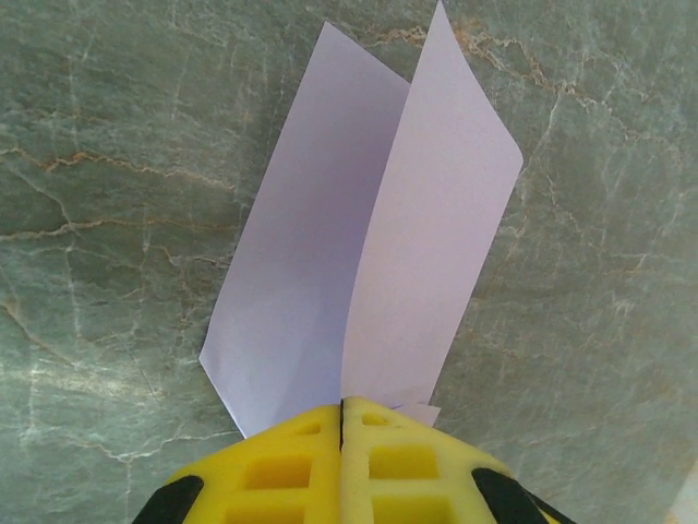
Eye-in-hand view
### What distance separates the surface at <105, 306> from the camera?
107 millimetres

### So how far is the surface at <105, 306> from the surface at <158, 193>?
31 millimetres

### Of the surface at <40, 306> and the surface at <203, 407>, which one is farther from the camera?
the surface at <203, 407>

### How far does the surface at <385, 23> sit from the surface at <34, 424>?
143 millimetres

### Find the depth of the surface at <385, 23>.
124 millimetres

### depth of the surface at <158, 193>
106 millimetres

### Tell me the distance between the surface at <40, 306> and the surface at <35, 471>.
46 millimetres

### Could you estimate how far the surface at <35, 471> is from the camera?
110 millimetres

